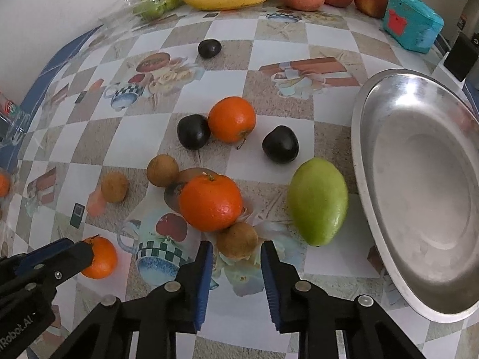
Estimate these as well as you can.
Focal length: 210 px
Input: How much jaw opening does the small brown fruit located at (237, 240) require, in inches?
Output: 1.1 inches or so.
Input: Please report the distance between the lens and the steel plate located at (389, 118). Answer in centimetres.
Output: I'd say 14.9 centimetres.
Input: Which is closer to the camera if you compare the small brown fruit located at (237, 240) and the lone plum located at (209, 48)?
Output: The small brown fruit is closer.
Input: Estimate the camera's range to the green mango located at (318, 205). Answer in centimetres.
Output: Around 11.1 centimetres.
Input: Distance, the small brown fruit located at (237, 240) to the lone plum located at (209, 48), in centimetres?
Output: Somewhere around 20.4 centimetres.
